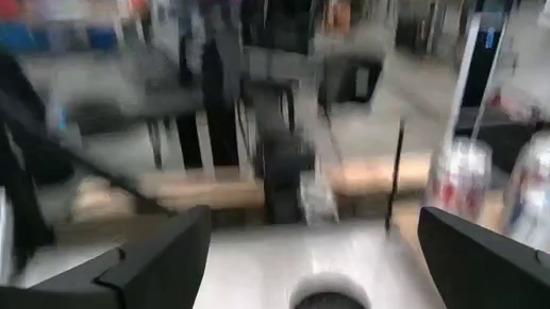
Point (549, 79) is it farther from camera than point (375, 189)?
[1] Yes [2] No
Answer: 1
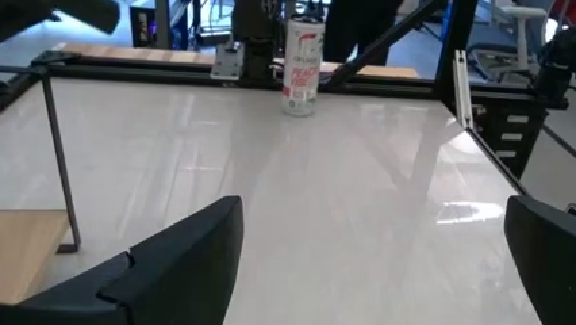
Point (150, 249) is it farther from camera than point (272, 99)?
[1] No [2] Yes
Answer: 1
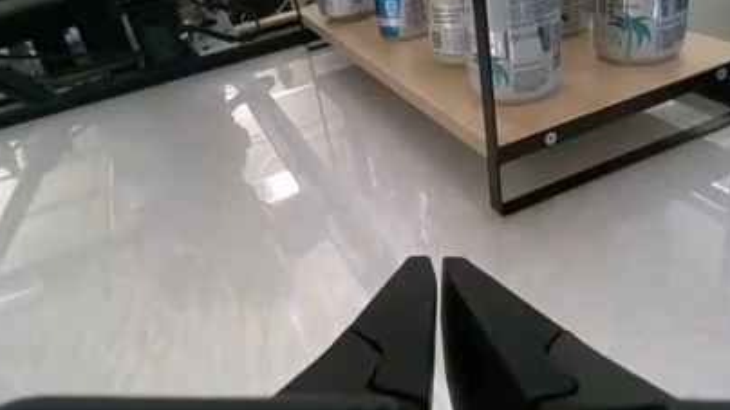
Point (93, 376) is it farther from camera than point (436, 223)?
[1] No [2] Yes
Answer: 1
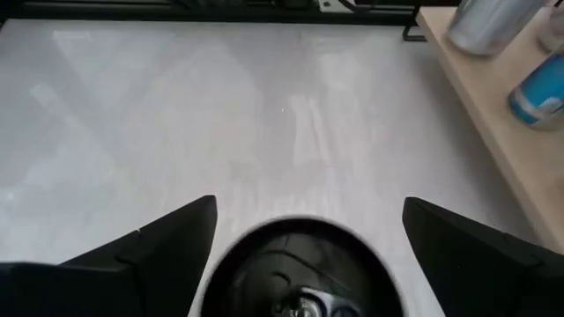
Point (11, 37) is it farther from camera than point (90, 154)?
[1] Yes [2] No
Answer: 1
